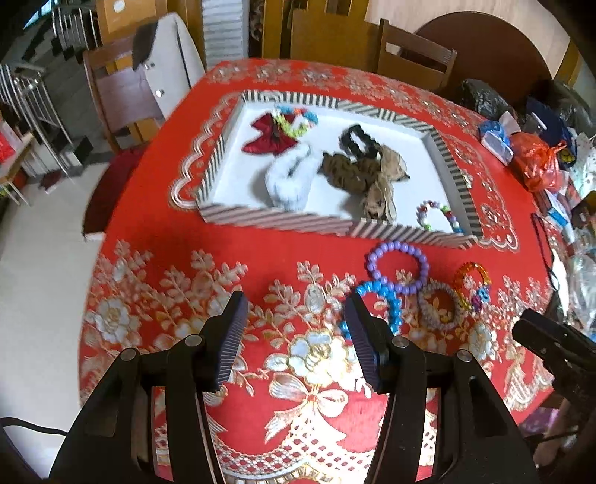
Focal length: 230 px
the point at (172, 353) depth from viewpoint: 6.6 cm
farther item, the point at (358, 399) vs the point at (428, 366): the point at (358, 399)
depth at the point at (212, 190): 22.7 cm
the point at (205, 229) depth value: 22.1 cm
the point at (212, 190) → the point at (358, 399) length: 24.8 cm
